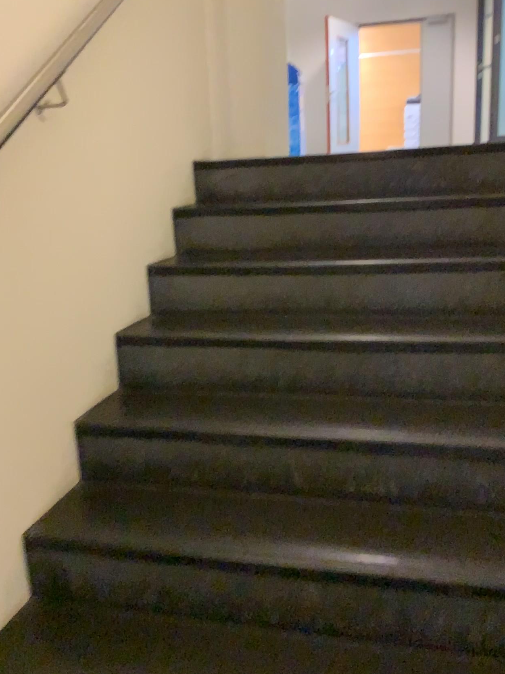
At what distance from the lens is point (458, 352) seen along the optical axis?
5.53 feet

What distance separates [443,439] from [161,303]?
1.01 meters

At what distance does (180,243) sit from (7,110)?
1.05 meters

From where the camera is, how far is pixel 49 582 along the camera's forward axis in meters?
1.47

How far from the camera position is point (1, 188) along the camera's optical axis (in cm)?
138

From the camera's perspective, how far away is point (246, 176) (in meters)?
2.49

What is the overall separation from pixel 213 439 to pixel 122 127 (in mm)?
1006

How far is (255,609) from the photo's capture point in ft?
4.42

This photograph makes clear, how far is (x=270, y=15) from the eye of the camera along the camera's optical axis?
8.57ft

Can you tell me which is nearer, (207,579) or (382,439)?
(207,579)

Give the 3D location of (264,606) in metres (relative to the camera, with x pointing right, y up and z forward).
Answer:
(0.02, -0.56, 1.34)

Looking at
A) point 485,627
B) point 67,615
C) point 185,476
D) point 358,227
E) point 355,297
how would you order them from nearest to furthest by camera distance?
1. point 485,627
2. point 67,615
3. point 185,476
4. point 355,297
5. point 358,227

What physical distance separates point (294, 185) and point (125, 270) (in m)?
0.80

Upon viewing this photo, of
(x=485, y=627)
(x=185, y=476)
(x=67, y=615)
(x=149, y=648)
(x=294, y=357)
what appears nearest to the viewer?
(x=485, y=627)

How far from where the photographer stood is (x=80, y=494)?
166 cm

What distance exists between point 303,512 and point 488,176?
140cm

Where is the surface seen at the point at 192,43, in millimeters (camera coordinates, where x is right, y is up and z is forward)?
(-242, 1175, 2571)

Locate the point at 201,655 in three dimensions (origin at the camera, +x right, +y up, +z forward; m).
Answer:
(-0.10, -0.64, 1.31)

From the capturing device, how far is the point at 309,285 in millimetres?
1986

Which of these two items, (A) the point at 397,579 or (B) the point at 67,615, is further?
(B) the point at 67,615

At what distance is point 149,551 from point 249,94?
1956 millimetres

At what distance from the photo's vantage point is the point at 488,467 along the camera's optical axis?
4.76 ft

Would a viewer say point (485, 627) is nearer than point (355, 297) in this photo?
Yes
